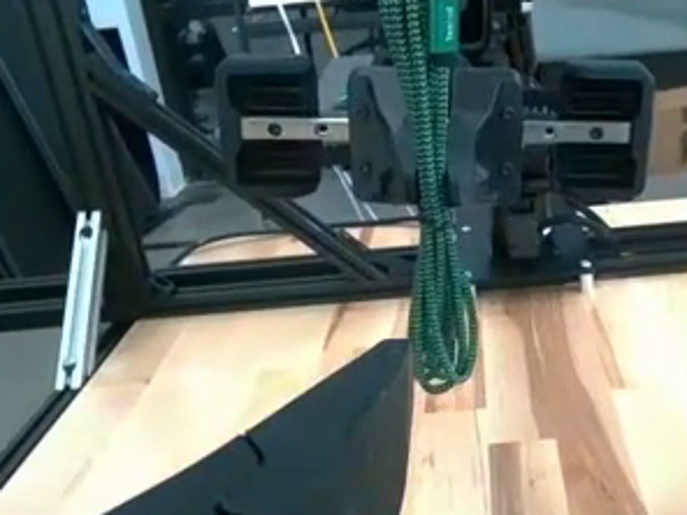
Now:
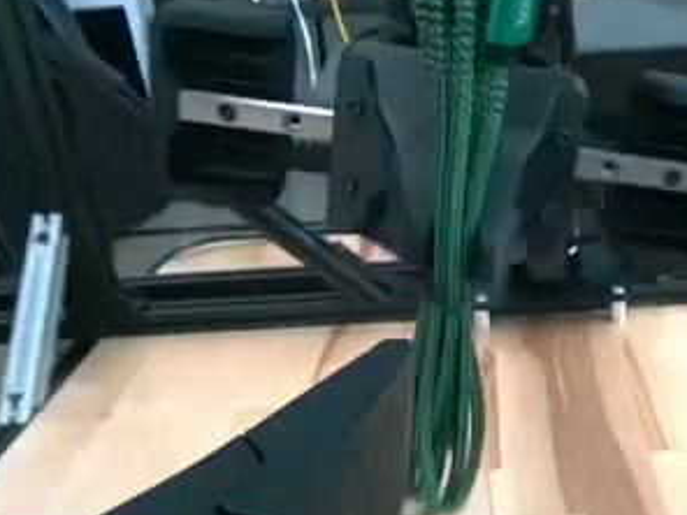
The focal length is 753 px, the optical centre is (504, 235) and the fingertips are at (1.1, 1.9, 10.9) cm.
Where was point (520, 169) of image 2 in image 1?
[474, 138]
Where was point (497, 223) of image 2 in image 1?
[463, 177]
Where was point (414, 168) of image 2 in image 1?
[406, 147]
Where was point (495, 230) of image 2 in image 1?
[462, 181]
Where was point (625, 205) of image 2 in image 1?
[567, 162]
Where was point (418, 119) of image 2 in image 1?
[403, 113]
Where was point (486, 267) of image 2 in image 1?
[462, 220]
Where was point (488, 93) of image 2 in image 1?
[437, 84]
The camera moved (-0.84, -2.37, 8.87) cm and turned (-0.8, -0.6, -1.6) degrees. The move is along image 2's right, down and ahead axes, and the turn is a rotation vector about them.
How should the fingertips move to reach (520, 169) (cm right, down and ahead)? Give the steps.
In image 1: (474, 138)
Lens distortion: small
With the camera's turn undone = (474, 138) rotated by (0.8, 0.6, 1.6) degrees = (485, 127)
Parallax in y = 127 - 169 = -42 px
Pixels from centre = 127 - 235 = -108 px
Depth = (focal length * move down - pixels from centre * move ahead) / parallax = (753 * (-2.37) - (-108) * 8.87) / (-42) = (-1784.61 - (-957.96)) / (-42) = -826.65 / (-42) = 19.7 cm
Right of the camera = (x - centre x) * depth / focal length = (520 - 504) * 19.7 / 753 = 0.4 cm
Down from the camera = (y - centre y) * depth / focal length = (169 - 235) * 19.7 / 753 = -1.7 cm
Offset = (right, down, depth) - fingertips = (0.4, -1.7, 19.7) - (1.1, 1.9, 10.9) = (-0.7, -3.6, 8.8) cm
Would closing now pinch that exact spot? no
